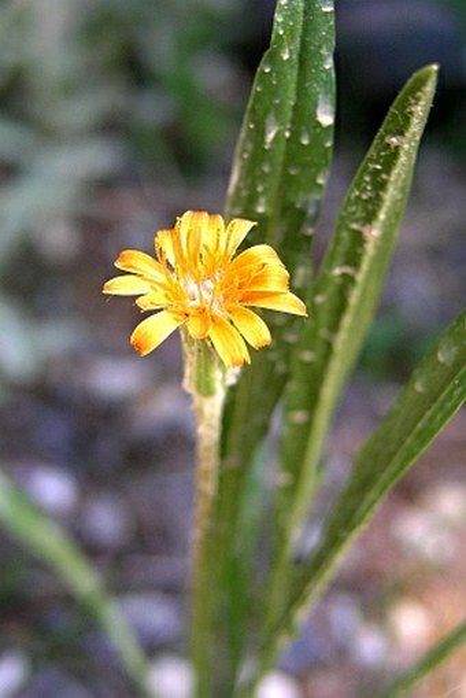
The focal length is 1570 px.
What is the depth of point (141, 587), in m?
0.307
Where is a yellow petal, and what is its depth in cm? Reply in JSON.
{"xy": [276, 302], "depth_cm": 16.9}
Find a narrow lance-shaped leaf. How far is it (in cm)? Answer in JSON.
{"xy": [348, 292], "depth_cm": 20.1}
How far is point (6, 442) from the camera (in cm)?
34.8
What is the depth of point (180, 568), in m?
0.316
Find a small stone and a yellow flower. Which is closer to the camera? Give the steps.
Small stone: at (152, 619), depth: about 29.9 cm
Yellow flower: at (206, 287), depth: about 17.3 cm
Compare the depths: 17.3 < 29.9
Answer: yellow flower
